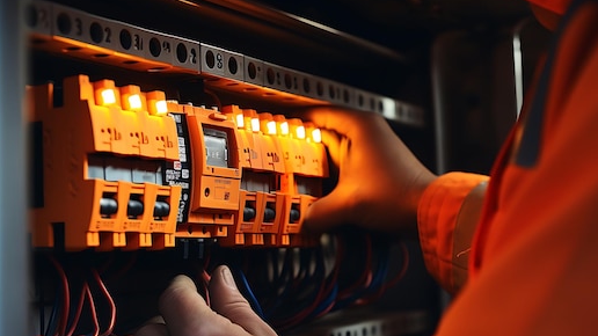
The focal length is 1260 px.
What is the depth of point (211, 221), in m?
0.707
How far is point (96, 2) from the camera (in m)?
0.703
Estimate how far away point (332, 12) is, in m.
0.850
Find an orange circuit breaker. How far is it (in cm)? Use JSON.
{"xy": [102, 166], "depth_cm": 64.2}
